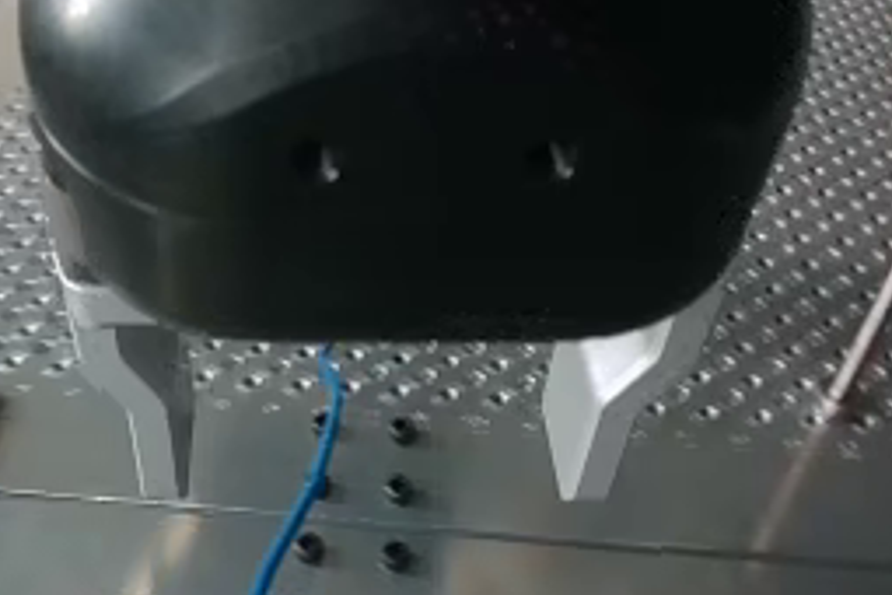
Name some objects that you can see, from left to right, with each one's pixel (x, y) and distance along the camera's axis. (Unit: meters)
black bolt: [309, 547], 0.368 m
black bolt: [397, 558], 0.362 m

